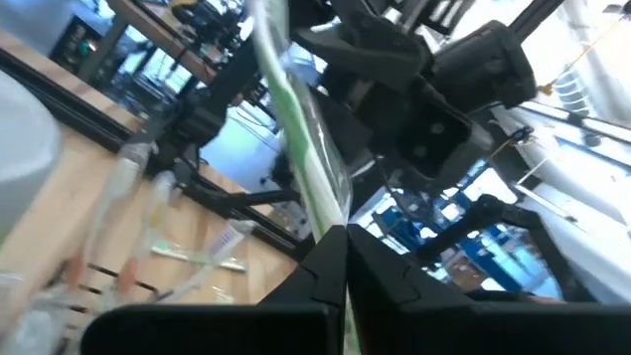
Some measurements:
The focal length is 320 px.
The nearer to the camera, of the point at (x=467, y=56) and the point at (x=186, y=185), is the point at (x=467, y=56).
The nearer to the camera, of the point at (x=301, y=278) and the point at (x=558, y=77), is the point at (x=301, y=278).
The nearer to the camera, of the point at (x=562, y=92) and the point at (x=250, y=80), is the point at (x=250, y=80).
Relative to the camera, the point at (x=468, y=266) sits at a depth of 493 cm.
